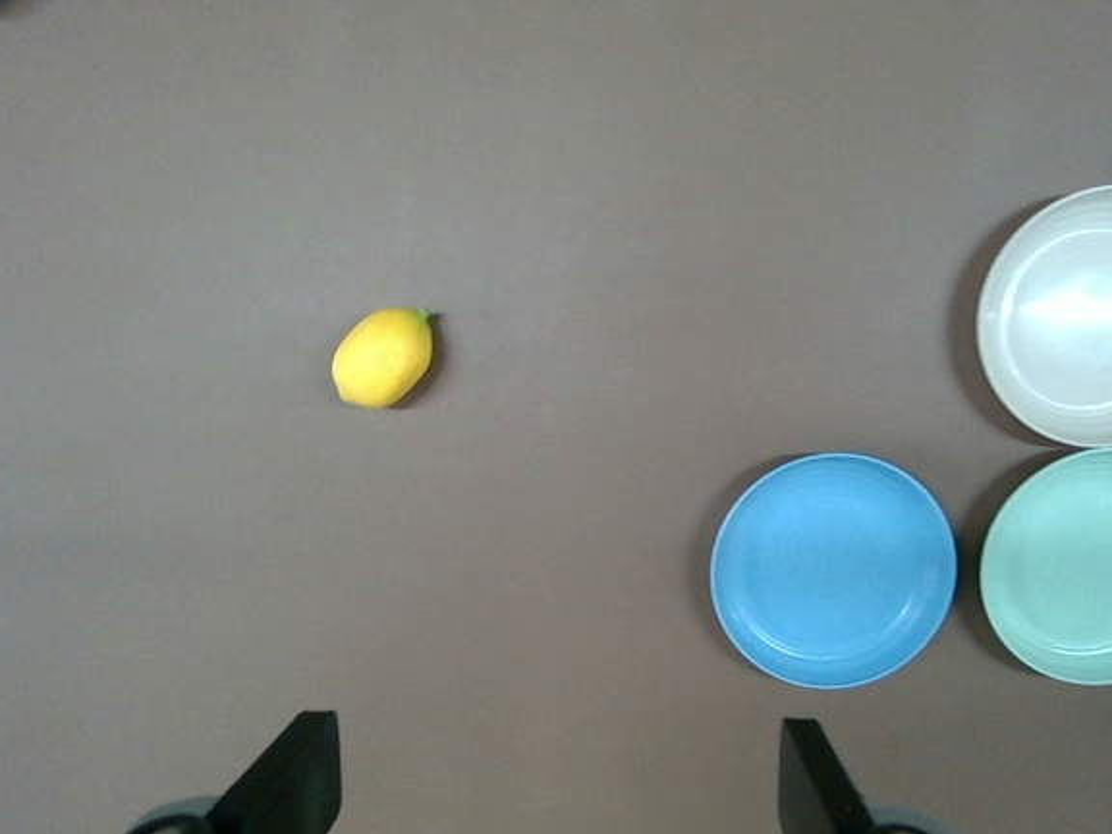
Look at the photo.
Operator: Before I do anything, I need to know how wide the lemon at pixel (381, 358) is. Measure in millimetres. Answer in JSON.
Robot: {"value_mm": 71}
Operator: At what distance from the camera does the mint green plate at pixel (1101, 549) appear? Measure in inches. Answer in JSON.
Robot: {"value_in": 24.0}
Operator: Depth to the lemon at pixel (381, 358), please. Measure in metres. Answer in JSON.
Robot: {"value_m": 0.565}
